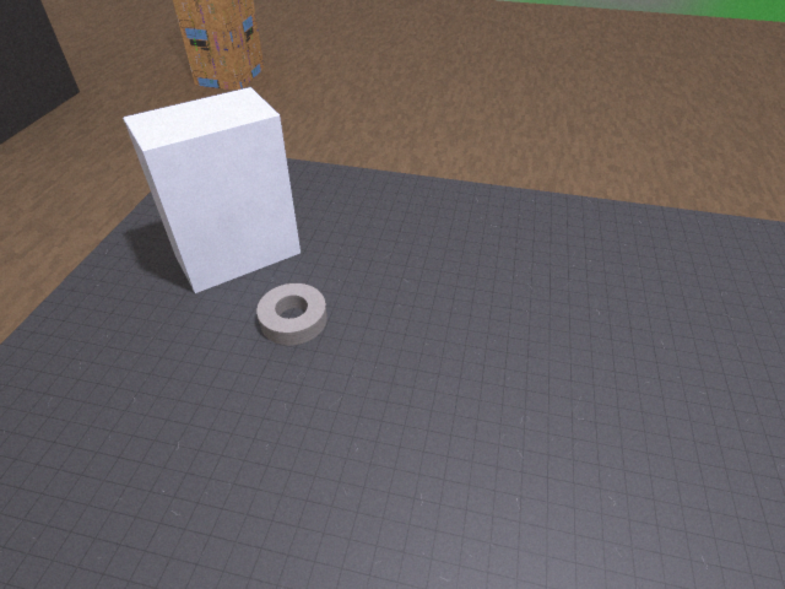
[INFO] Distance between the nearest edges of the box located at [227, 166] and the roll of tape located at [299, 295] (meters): 0.056
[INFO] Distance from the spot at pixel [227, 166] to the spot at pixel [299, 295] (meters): 0.139
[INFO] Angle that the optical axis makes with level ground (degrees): 45
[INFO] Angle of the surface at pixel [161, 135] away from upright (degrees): 90
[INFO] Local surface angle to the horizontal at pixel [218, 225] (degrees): 90
